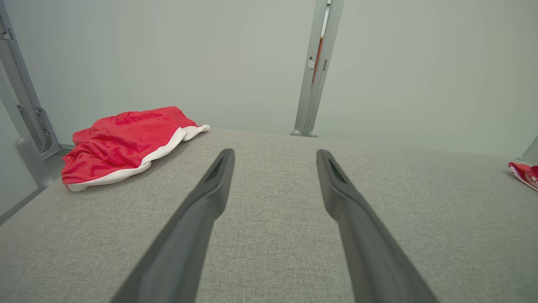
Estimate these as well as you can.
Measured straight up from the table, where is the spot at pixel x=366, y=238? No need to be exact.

15 cm

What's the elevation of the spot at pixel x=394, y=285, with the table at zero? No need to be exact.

15 cm

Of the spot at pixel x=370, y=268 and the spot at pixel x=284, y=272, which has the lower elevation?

The spot at pixel x=284, y=272

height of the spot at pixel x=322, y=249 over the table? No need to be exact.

0 cm

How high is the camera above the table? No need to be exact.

21 cm

